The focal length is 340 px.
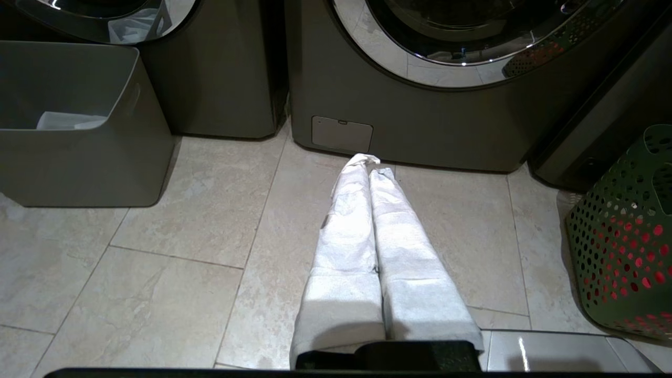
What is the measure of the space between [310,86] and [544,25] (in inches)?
19.26

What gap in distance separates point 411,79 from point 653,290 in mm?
608

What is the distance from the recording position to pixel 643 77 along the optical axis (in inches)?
27.29

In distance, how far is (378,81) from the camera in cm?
77.4

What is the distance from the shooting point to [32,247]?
0.82 meters

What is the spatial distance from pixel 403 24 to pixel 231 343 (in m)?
0.74

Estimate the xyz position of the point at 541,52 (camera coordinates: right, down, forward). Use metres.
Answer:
(0.409, -0.281, 0.674)

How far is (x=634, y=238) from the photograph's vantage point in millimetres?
663

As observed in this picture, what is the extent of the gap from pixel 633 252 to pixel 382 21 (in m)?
0.66

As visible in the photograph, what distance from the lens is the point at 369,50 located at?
0.71 meters

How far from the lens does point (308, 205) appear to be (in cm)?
92.5

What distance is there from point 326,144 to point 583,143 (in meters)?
0.66

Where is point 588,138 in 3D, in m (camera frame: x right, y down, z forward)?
(0.630, -0.137, 0.841)

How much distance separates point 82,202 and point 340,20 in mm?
764

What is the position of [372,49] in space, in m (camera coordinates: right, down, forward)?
(0.077, -0.298, 0.705)

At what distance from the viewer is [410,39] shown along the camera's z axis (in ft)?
2.26

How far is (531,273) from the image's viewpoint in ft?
2.78

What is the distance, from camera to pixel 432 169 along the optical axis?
3.330 ft
